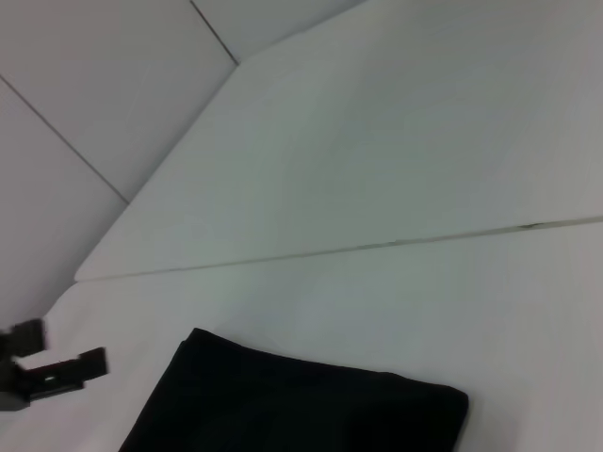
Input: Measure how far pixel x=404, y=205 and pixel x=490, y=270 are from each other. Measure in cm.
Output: 12.6 cm.
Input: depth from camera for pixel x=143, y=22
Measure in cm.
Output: 102.1 cm.
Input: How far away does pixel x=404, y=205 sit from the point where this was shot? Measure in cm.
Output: 49.9 cm.
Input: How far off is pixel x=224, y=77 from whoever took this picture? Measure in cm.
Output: 115.0 cm.
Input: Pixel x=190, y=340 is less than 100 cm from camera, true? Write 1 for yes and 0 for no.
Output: 1
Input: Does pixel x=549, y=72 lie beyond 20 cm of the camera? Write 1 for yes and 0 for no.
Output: 1
